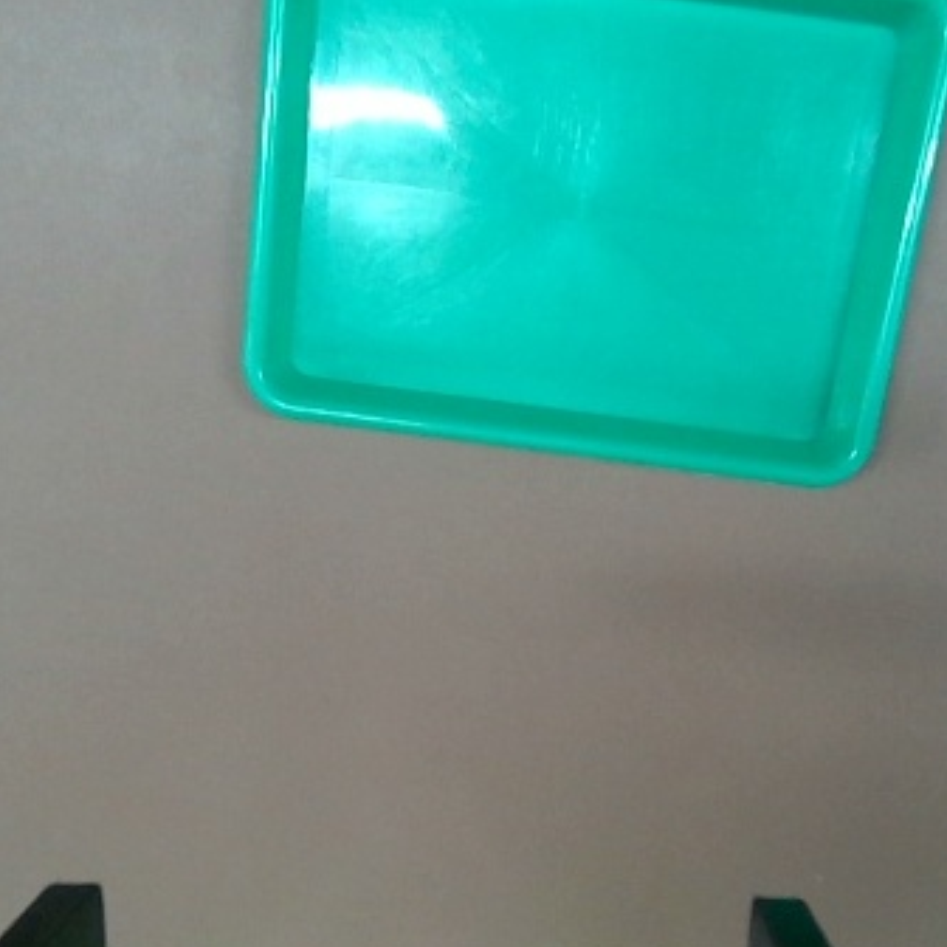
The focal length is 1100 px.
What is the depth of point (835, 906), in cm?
68.2
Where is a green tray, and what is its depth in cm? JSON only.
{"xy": [590, 184], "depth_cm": 56.8}
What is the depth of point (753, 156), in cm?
56.1
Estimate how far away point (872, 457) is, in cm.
60.3
